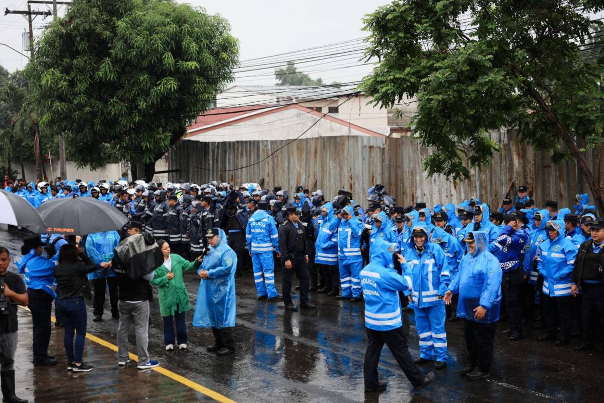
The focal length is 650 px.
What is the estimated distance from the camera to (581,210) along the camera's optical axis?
13.4 metres

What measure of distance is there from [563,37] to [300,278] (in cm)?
730

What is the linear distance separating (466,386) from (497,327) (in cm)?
354

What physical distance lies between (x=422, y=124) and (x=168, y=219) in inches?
319

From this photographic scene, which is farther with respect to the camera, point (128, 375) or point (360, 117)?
point (360, 117)

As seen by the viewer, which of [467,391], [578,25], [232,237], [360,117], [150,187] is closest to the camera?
[467,391]

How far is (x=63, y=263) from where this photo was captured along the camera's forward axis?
922cm

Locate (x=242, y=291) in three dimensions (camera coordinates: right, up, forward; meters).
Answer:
(-1.36, -2.07, 15.02)

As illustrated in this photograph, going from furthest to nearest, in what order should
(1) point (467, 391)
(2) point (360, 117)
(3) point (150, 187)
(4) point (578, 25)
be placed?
(2) point (360, 117), (3) point (150, 187), (4) point (578, 25), (1) point (467, 391)

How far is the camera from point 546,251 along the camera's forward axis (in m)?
10.5

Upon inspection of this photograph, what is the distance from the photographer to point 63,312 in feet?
30.0

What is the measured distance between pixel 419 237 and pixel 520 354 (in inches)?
94.5

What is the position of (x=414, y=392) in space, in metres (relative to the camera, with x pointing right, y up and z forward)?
(1.38, -2.34, 8.04)

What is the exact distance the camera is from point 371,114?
140 ft

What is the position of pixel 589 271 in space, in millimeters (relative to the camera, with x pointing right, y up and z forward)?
(4277, -1036, 9727)

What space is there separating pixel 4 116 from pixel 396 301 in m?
51.2

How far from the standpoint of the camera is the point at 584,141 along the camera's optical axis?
1473cm

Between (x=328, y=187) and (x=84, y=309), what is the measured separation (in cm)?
1312

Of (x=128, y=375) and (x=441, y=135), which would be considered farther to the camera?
(x=441, y=135)

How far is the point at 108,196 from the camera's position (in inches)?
888

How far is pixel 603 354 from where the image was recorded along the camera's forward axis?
31.4 feet

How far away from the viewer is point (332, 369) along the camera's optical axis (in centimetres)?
901

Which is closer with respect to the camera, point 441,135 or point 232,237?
point 441,135
